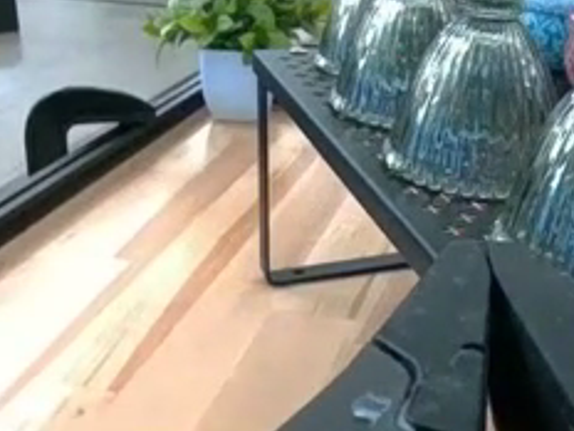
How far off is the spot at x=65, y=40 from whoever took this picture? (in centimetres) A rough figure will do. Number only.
447
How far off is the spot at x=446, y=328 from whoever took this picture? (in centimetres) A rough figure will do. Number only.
8
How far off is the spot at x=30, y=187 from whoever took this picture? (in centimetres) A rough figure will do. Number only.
58
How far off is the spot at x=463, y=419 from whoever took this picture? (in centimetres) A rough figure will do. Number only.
6
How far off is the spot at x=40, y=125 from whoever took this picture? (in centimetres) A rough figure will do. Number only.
68
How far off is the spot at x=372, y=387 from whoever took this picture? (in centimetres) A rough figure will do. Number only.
7
